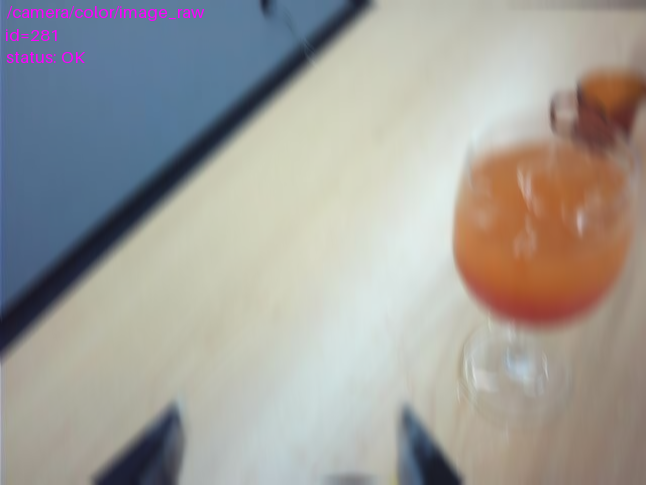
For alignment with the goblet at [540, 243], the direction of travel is right.
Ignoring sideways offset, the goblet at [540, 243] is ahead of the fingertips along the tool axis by 9.5 centimeters.
